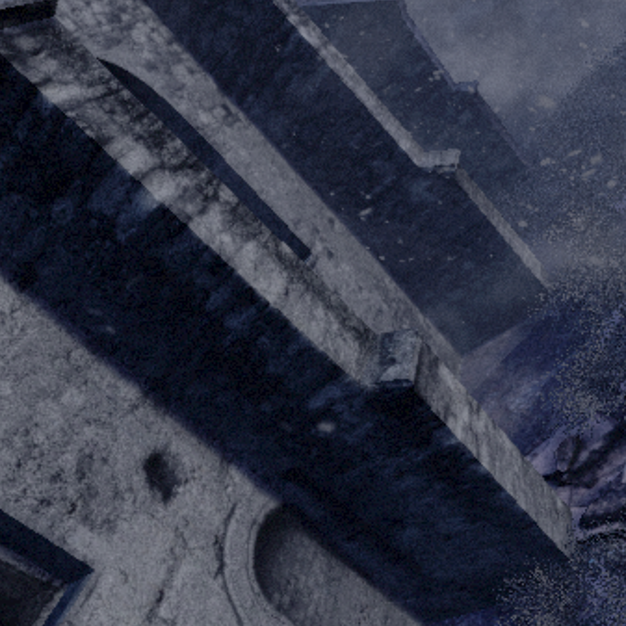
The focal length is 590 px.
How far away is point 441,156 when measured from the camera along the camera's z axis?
24.8 feet

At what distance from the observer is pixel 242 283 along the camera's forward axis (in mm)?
3555

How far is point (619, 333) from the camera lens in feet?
18.6

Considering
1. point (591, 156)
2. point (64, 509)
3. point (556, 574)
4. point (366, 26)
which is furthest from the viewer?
point (366, 26)

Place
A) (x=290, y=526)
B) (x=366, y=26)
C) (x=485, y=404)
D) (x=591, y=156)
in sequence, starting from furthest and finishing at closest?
(x=366, y=26) → (x=591, y=156) → (x=485, y=404) → (x=290, y=526)

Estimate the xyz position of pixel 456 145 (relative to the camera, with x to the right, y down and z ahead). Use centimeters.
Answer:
(259, -288, 1134)

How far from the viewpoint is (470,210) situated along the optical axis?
7426 mm

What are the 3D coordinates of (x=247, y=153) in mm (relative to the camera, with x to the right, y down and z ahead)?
(-711, -1691, 7045)

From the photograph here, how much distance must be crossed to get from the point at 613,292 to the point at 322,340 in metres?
3.92

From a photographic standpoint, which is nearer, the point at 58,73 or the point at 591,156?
the point at 58,73

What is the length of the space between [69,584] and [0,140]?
2517 mm

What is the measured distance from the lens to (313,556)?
14.2 ft

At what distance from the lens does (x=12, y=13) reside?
3362 mm

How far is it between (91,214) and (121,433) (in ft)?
4.42

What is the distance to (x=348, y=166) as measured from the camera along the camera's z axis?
7.55 m

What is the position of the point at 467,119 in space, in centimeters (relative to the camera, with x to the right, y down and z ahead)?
(271, -324, 1108)

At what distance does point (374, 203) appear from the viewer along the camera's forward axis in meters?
7.69

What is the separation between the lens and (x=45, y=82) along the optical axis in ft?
10.9

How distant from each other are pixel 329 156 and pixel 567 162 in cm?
441

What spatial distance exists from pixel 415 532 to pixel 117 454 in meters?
2.24

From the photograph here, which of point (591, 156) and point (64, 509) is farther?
point (591, 156)

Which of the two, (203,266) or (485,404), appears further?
(485,404)

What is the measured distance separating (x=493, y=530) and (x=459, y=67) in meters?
15.3
